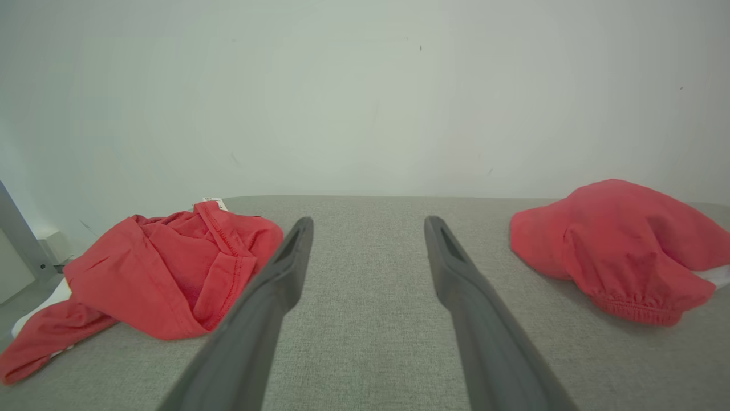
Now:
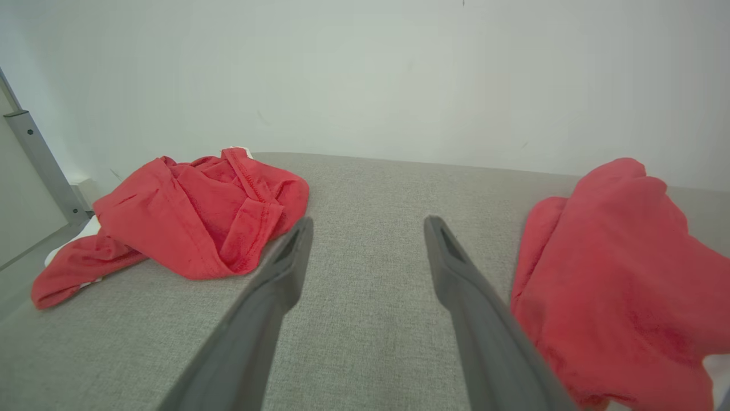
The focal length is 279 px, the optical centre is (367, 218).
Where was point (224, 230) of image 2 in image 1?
[198, 287]
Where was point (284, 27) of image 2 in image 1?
[253, 78]
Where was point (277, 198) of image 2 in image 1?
[250, 250]
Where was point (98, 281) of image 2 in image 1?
[69, 348]
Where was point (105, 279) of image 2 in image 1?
[77, 346]
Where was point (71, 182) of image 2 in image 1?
[38, 237]
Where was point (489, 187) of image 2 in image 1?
[454, 220]
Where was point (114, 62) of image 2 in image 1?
[84, 116]
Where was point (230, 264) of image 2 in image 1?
[204, 321]
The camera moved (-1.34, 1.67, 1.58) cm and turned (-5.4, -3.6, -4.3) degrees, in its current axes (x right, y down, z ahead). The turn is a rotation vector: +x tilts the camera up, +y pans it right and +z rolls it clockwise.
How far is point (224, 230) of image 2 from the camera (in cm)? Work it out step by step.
Match in image 1: (198, 287)
Lens distortion: small
With the camera's turn undone = (198, 287) rotated by (5.4, 3.6, 4.3) degrees = (220, 246)
Shift in y = 246 - 230 = 16 px
Pixels from centre = 246 - 218 = 28 px
Depth = (focal length * move down - pixels from centre * move ahead) / shift = (279 * 1.67 - 28 * 1.58) / 16 = (465.93 - 44.24) / 16 = 421.69 / 16 = 26.4 cm
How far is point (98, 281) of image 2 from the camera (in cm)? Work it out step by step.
Match in image 1: (69, 348)
Lens distortion: too large to triangulate
Depth: about 23.9 cm
